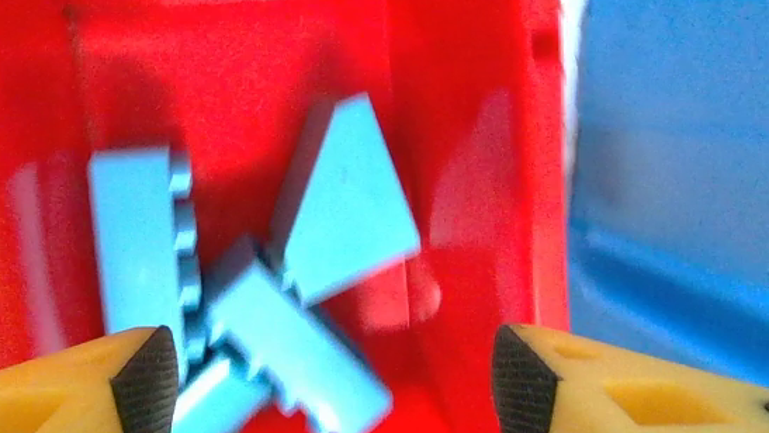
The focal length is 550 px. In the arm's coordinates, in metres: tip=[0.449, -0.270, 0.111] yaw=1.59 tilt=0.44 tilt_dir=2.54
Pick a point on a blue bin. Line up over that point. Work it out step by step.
Blue bin: at (671, 191)
Where the gripper would land: (274, 252)
Offset right in the picture ≈ 0.111 m
Offset up in the picture ≈ 0.015 m
Picture right, in the arm's axes = (cos(yaw), sin(yaw)) = (cos(1.59), sin(1.59)) = (-0.019, 1.000)
Picture up, in the arm's axes = (-sin(yaw), cos(yaw)) = (-1.000, -0.019)
Move = offset right × picture right + offset up × picture up = 0.111 × (-0.019, 1.000) + 0.015 × (-1.000, -0.019) = (-0.017, 0.111) m
New position = tip + move = (0.449, -0.270) + (-0.017, 0.111) = (0.432, -0.159) m
Length of the move = √((-0.017)² + 0.111²) = 0.112 m
Lined up to begin with (within 0.02 m)? 0.112 ≥ 0.02, so no
